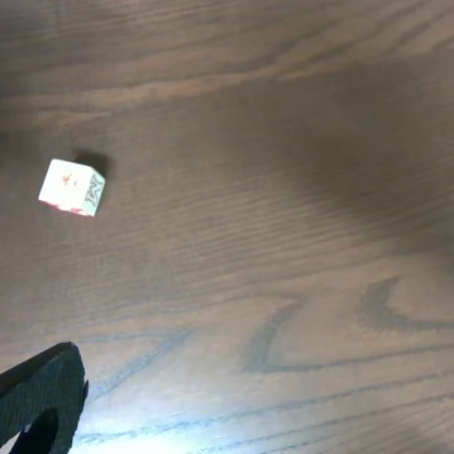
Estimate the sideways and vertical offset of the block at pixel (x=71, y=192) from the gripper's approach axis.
Left 14.4 cm / down 2.6 cm.
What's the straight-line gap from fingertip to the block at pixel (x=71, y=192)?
Approximately 24.2 cm.
